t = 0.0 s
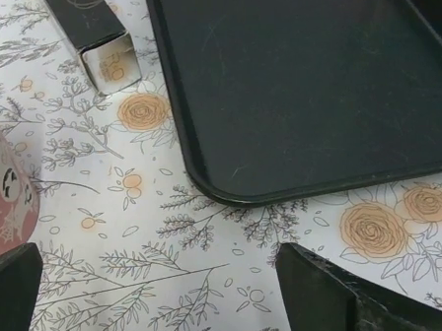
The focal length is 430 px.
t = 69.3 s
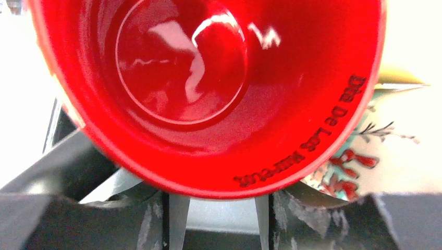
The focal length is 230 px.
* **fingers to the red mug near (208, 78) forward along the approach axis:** 11mm.
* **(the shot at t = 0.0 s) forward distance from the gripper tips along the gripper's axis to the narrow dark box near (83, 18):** 230mm.
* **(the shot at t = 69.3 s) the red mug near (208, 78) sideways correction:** Left 7mm.
